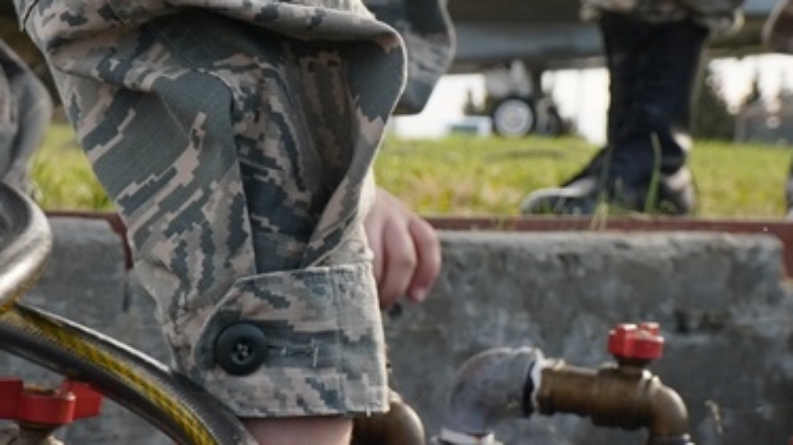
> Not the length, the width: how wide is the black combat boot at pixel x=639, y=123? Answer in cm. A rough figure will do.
9 cm
